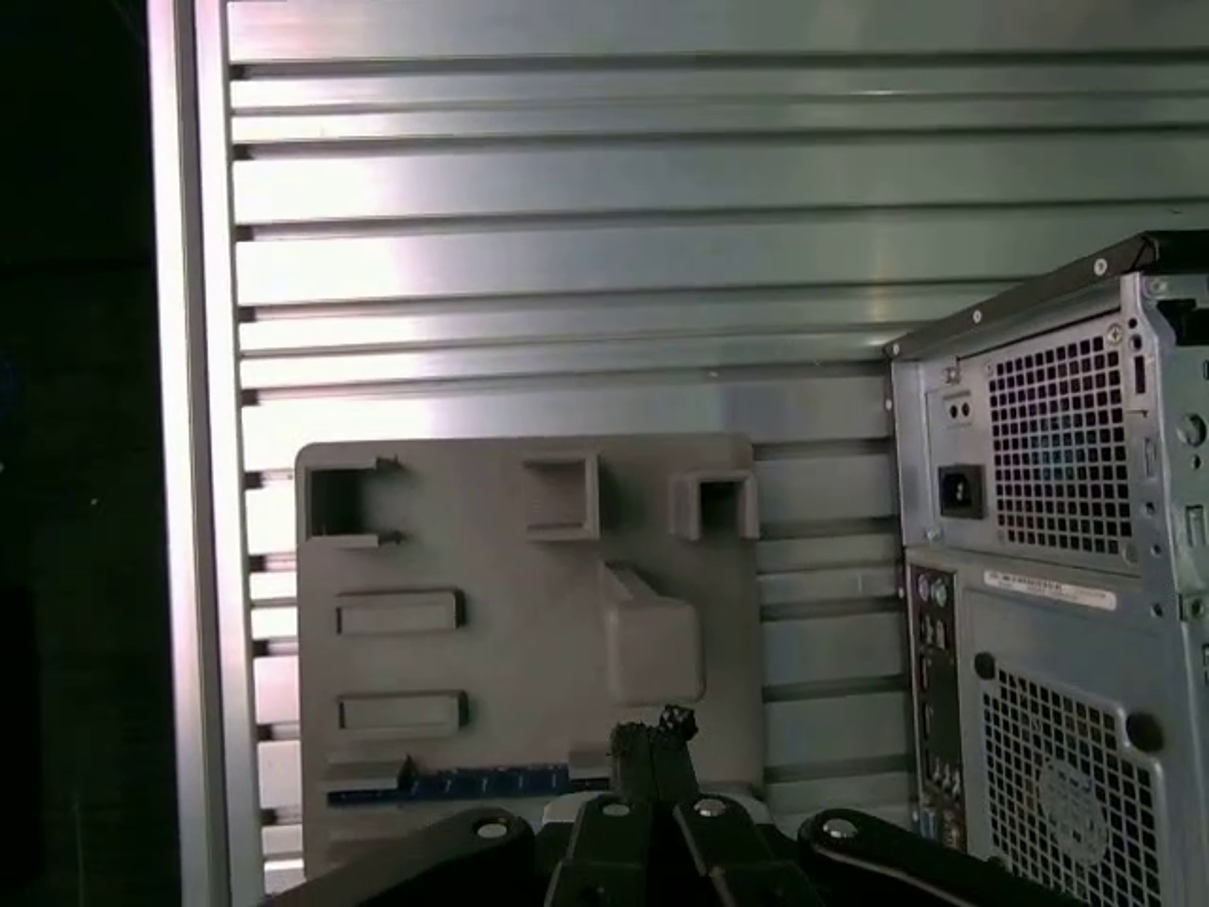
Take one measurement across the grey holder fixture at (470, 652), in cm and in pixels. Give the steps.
Physical size ≈ 21.8 cm
Edges: (299, 658), (762, 642)
Size in pixels = √((762 - 299)² + (658 - 642)²) = 463 px
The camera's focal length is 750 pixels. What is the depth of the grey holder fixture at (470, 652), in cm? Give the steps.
Depth = focal length × physical size / size in pixels = 750 × 21.8 / 463 = 35.3 cm
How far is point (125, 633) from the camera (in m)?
1.095
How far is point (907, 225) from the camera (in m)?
0.377
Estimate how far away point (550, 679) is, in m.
0.352
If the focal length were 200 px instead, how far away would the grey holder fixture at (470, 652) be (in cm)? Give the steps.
Depth = focal length × physical size / size in pixels = 200 × 21.8 / 463 = 9.4 cm
